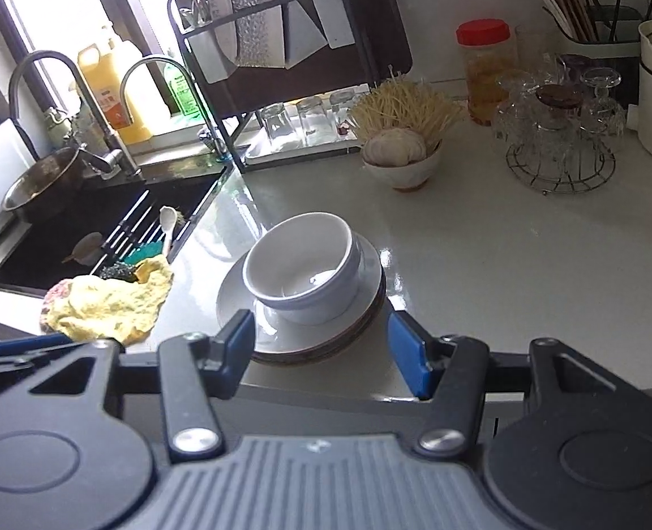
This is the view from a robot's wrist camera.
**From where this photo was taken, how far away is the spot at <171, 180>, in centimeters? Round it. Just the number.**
89

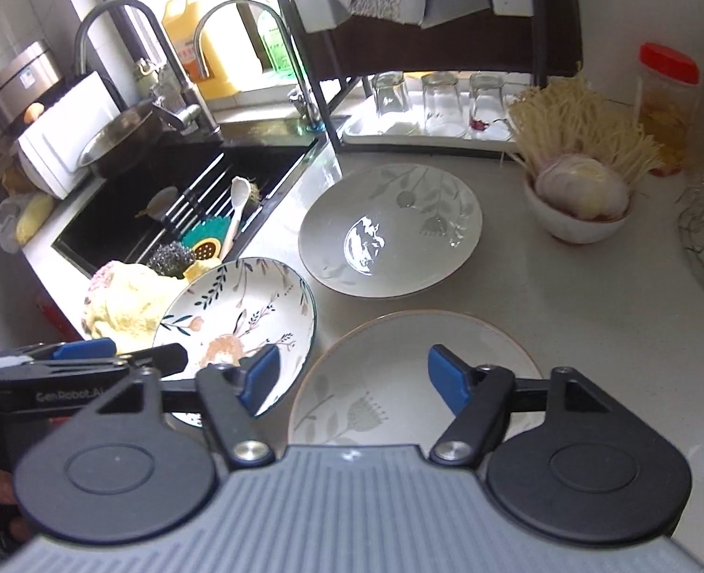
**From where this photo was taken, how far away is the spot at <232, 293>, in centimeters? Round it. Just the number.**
37

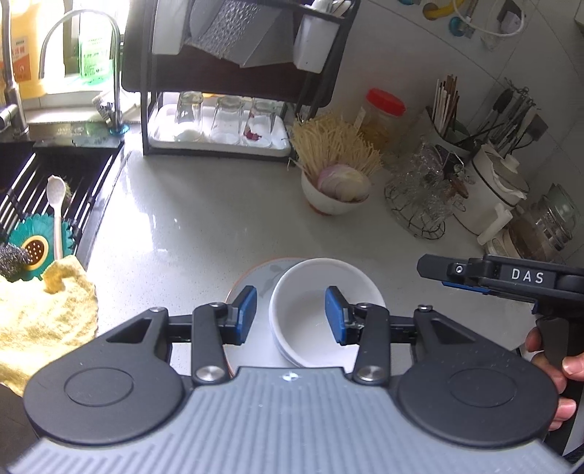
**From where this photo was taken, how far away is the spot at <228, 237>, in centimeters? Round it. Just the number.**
38

